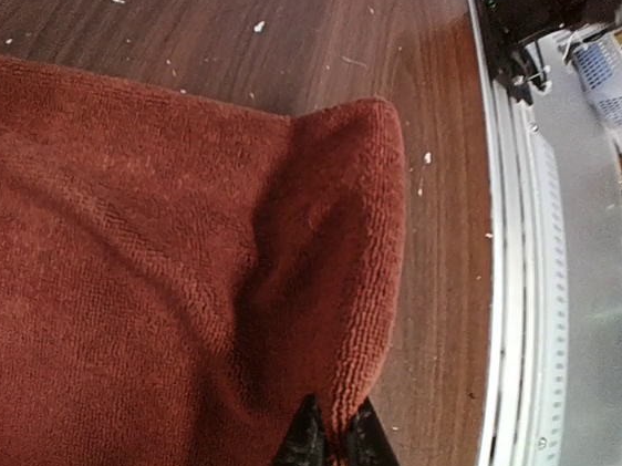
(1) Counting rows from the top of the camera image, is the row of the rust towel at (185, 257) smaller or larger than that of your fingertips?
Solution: smaller
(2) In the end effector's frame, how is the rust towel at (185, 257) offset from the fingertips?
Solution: 4.5 centimetres to the left, then 3.3 centimetres up, then 2.7 centimetres forward
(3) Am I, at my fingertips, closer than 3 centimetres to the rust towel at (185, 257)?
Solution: no
